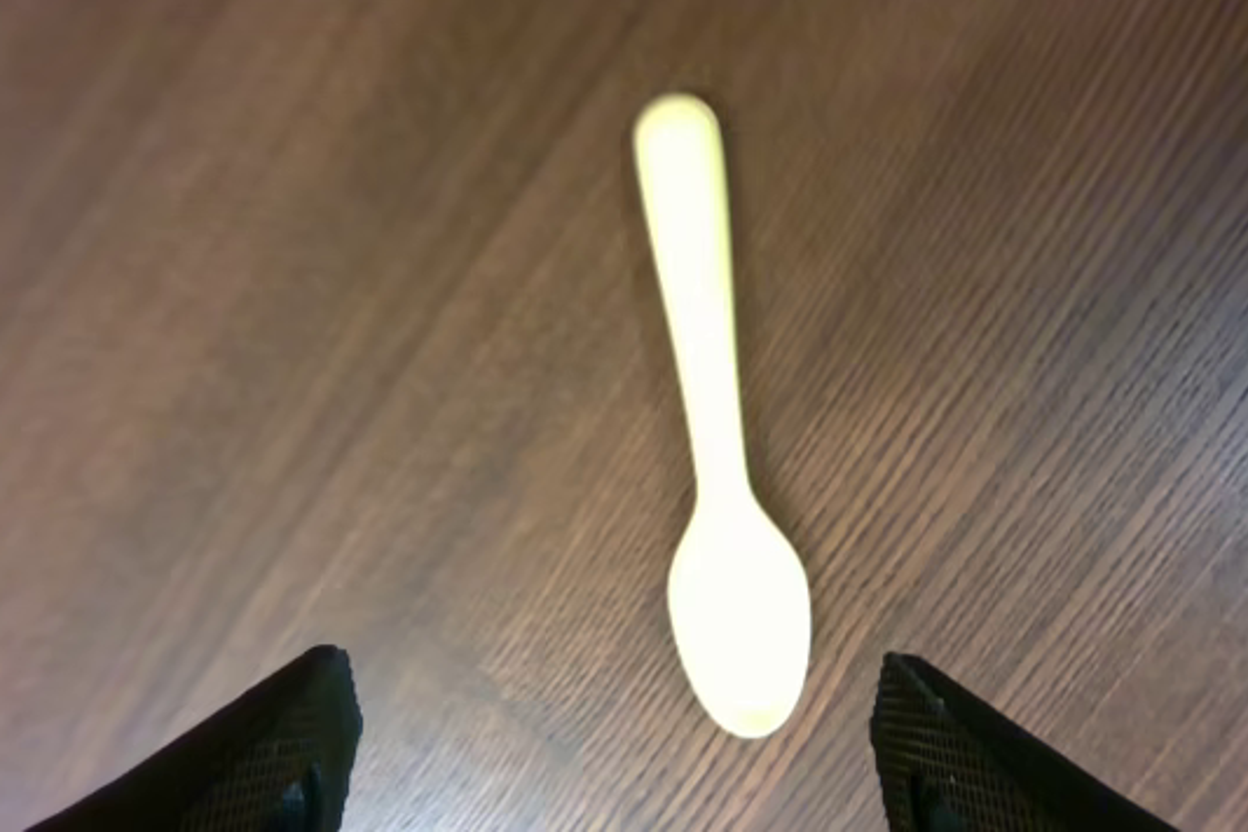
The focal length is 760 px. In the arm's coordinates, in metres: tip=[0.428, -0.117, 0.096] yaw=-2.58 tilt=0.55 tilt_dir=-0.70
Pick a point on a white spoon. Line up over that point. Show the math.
White spoon: pixel (738, 582)
Where the gripper would land: (685, 582)
Error right in the image ≈ 0.013 m
Error up in the image ≈ 0.000 m
Image right, in the arm's axes = (cos(yaw), sin(yaw)) = (cos(-2.58), sin(-2.58)) = (-0.846, -0.533)
Image up, in the arm's axes = (-sin(yaw), cos(yaw)) = (0.533, -0.846)
Move = error right × image right + error up × image up = 0.013 × (-0.846, -0.533) + 0.000 × (0.533, -0.846) = (-0.011, -0.007) m
Target = tip + move = (0.428, -0.117) + (-0.011, -0.007) = (0.417, -0.124) m
Length of the move = √((-0.011)² + (-0.007)²) = 0.013 m
Lined up to begin with (within 0.02 m)? 0.013 < 0.02, so yes
